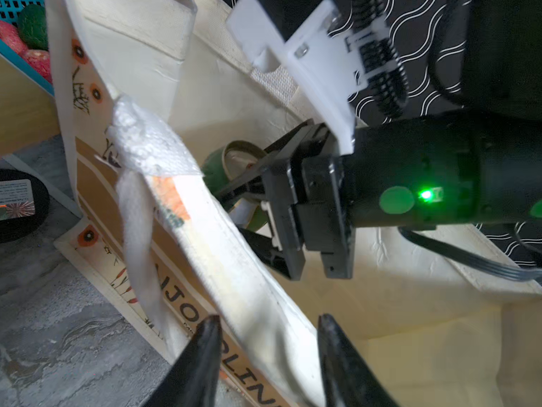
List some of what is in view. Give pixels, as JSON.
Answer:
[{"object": "green can", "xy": [214, 167]}]

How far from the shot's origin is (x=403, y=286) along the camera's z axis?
0.747 feet

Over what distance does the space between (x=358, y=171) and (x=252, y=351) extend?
9.2cm

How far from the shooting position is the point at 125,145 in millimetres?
83

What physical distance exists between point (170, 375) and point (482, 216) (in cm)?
14.0

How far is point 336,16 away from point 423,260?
0.620 ft

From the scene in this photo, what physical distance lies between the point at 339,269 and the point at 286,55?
10.2cm

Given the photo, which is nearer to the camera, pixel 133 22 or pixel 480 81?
pixel 480 81

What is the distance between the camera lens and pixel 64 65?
0.373 feet

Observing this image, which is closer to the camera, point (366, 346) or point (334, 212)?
point (334, 212)

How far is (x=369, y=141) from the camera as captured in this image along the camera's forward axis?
0.410 feet

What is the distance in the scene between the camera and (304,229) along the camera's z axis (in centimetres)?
11.8

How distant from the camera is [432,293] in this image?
218mm

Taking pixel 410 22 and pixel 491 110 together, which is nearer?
pixel 491 110

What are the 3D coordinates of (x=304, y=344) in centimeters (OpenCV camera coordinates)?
(1.4, 5.6, 10.3)

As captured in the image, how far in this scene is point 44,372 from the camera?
233 mm

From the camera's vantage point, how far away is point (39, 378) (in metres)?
0.229

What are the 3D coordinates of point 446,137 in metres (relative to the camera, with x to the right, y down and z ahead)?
(0.082, -0.029, 0.110)
